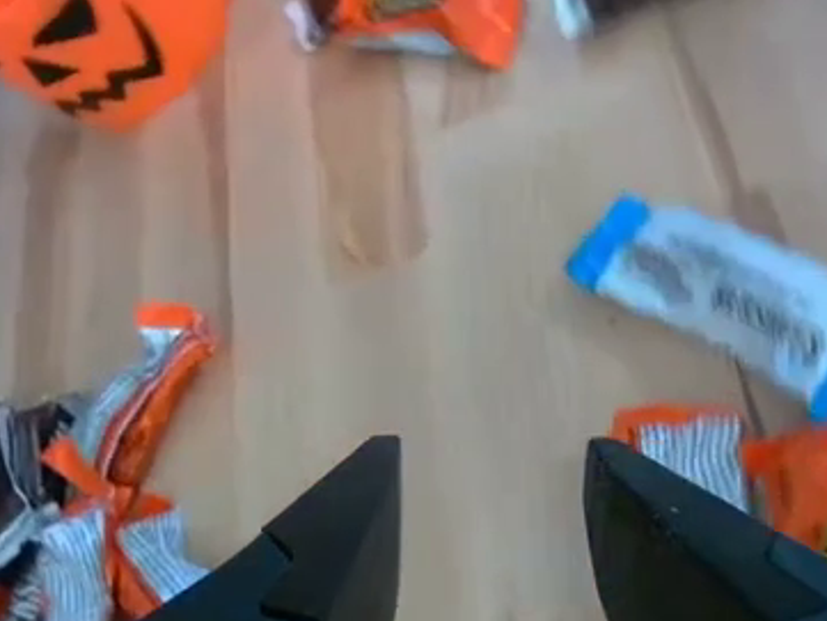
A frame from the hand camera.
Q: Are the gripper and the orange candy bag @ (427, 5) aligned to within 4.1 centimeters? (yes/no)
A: No
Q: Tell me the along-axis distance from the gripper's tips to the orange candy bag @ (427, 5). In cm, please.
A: 21.1 centimeters
